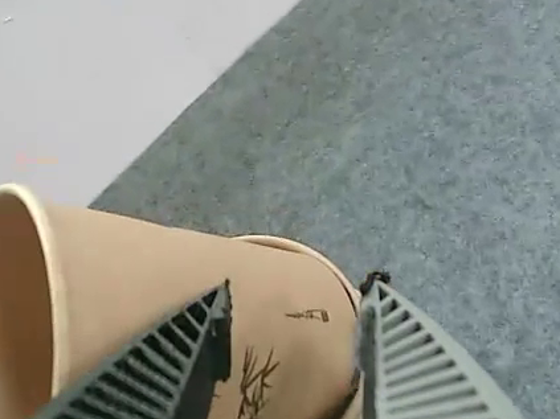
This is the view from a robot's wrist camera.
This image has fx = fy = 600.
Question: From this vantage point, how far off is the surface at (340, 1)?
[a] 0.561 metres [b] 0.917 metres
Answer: [a]

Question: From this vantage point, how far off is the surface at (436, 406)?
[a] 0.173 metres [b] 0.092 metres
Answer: [b]

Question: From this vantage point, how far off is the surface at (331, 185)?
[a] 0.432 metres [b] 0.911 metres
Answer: [a]

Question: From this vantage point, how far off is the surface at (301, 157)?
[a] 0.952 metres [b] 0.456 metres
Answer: [b]

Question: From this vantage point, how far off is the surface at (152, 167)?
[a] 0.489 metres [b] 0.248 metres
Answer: [a]

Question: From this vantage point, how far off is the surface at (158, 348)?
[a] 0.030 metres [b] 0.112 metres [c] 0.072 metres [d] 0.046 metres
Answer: [b]

